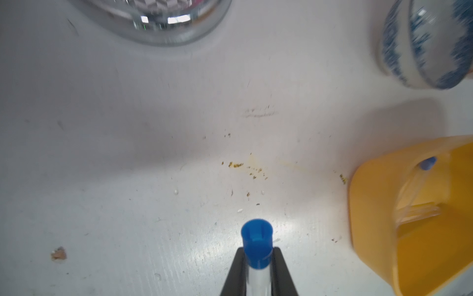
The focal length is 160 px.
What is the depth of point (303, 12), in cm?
18.3
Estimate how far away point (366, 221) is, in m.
0.203
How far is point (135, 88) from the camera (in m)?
0.140
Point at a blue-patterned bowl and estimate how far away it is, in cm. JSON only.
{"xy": [413, 40], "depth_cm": 17.2}
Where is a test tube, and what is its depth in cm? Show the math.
Location: (257, 229)
Edges: (245, 257), (271, 257)
Size in pixels = 271 - 245 = 26 px
Real size ~ 1.3 cm
Depth = focal length * real size / size in pixels = 160 * 1.3 / 26 = 8.0 cm
